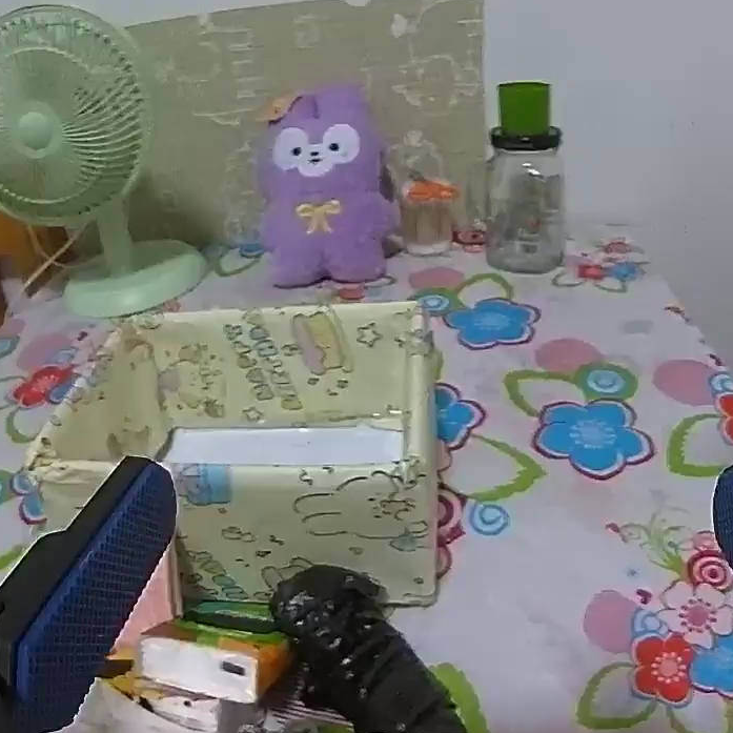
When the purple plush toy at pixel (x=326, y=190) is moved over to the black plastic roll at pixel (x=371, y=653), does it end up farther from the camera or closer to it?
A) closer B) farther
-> A)
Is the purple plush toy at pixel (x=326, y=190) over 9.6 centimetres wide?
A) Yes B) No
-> A)
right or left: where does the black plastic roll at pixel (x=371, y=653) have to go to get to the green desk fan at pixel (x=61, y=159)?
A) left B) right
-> A)
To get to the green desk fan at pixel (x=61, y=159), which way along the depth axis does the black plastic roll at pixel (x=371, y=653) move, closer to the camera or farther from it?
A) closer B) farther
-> B)
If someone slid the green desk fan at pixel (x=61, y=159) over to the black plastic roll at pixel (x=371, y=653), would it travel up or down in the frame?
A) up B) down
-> B)
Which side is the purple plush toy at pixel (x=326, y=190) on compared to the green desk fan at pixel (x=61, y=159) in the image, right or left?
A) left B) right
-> B)
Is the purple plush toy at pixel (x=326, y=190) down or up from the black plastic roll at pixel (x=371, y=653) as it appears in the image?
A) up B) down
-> A)
